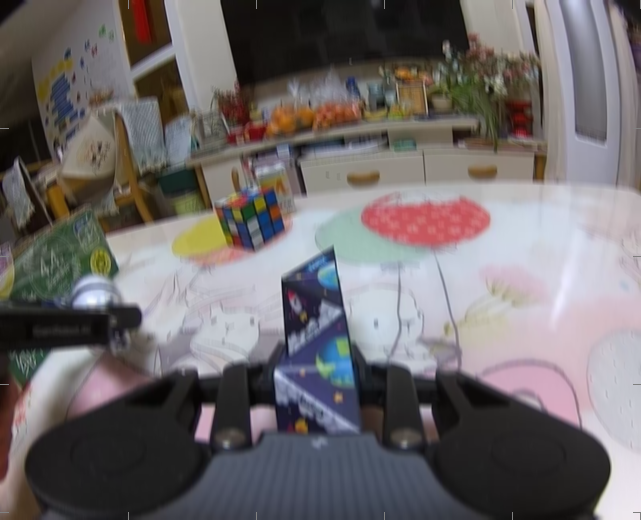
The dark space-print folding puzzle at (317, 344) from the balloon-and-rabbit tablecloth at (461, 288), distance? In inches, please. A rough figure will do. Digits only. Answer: 5
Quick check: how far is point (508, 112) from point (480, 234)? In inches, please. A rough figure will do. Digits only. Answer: 49
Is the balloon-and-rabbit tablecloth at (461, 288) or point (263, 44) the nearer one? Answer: balloon-and-rabbit tablecloth at (461, 288)
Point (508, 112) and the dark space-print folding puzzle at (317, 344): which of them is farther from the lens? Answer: point (508, 112)
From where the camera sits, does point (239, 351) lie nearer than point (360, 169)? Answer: Yes.
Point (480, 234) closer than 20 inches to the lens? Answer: Yes.
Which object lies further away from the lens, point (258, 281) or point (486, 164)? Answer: point (486, 164)
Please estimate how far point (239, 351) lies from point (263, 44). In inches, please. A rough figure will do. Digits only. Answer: 57
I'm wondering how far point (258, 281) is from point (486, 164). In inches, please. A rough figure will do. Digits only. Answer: 44
